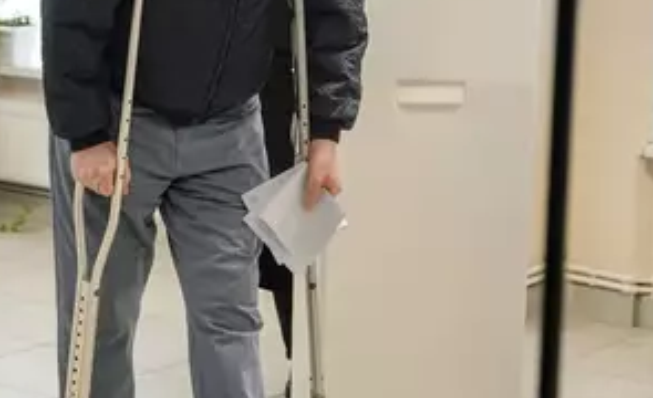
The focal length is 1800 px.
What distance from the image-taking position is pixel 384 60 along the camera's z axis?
3608 millimetres

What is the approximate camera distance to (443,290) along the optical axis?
3.72m

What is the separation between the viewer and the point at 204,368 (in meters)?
3.11

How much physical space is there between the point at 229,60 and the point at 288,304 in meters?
1.21

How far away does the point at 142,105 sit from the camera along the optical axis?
10.1ft

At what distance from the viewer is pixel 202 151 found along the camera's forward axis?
3.10 meters

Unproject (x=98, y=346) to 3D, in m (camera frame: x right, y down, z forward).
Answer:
(-0.41, 0.26, 3.23)

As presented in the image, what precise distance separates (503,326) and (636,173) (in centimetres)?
152

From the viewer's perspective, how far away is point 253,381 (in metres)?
3.14

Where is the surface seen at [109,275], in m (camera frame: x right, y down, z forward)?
(-0.38, 0.13, 3.18)

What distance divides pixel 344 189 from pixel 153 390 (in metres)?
1.01

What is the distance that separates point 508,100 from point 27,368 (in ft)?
5.13

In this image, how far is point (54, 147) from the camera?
126 inches

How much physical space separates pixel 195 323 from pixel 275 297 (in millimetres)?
1069

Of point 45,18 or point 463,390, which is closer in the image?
point 45,18

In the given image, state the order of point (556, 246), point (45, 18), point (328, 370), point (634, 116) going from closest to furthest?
point (556, 246)
point (45, 18)
point (328, 370)
point (634, 116)

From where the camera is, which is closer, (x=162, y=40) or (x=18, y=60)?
(x=162, y=40)

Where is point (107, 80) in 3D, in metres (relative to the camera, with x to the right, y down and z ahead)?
(-0.37, -0.20, 3.02)

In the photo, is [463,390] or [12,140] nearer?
[463,390]

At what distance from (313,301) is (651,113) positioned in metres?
2.03

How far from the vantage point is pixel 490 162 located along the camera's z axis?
3.69m

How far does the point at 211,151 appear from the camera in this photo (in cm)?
310

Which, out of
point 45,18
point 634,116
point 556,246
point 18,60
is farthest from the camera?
point 18,60
